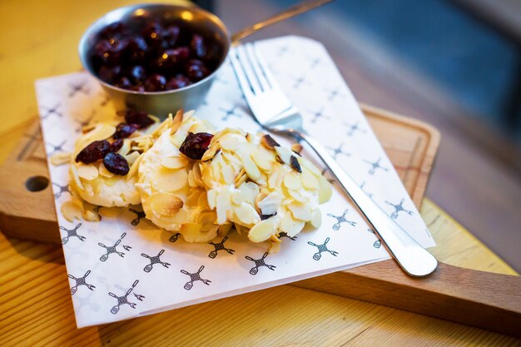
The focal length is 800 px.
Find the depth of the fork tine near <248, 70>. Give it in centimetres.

51.6 centimetres.

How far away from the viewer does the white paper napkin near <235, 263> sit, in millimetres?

418 millimetres.

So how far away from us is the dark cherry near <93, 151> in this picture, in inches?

17.3 inches.

